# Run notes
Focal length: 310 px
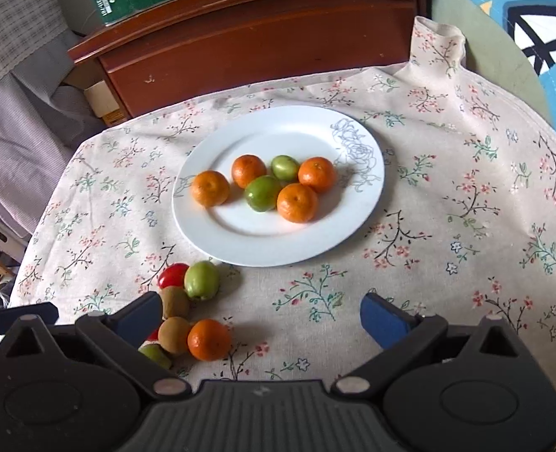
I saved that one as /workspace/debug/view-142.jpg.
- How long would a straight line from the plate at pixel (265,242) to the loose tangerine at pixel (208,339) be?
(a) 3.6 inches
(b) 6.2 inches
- (a)
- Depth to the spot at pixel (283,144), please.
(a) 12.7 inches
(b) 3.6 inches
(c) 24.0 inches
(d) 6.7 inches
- (a)
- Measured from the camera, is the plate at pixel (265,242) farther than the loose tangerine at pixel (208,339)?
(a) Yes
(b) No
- (a)
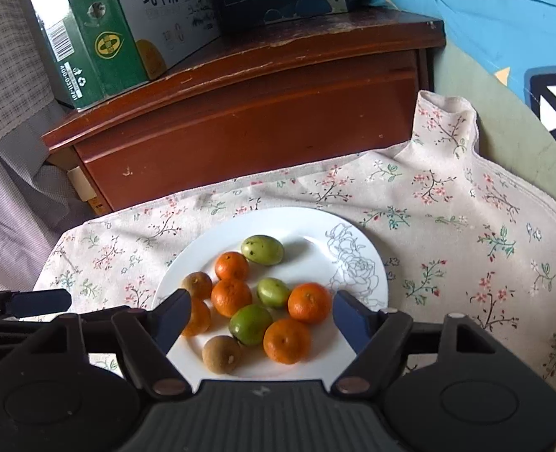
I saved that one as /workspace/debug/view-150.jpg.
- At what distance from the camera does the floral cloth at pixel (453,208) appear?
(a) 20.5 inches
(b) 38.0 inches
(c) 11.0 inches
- (c)
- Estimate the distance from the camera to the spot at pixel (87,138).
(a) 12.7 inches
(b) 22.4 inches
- (a)
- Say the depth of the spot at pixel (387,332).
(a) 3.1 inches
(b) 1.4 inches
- (a)
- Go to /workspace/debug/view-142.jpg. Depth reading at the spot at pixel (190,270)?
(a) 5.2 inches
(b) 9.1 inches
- (b)
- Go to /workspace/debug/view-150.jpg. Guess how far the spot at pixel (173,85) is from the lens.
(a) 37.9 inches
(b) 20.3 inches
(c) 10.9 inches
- (c)
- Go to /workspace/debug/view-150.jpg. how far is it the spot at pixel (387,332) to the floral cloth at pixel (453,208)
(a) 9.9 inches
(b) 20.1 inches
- (a)
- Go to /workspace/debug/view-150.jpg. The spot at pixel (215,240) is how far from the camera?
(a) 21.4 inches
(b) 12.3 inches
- (b)
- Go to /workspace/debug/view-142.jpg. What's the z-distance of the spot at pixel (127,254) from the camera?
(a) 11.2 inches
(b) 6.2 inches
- (a)
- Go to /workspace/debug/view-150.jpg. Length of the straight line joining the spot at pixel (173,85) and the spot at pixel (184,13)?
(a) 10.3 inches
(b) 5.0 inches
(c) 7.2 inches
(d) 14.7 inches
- (c)
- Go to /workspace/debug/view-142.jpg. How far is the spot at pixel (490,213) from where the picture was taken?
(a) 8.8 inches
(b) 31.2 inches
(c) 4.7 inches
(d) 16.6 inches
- (a)
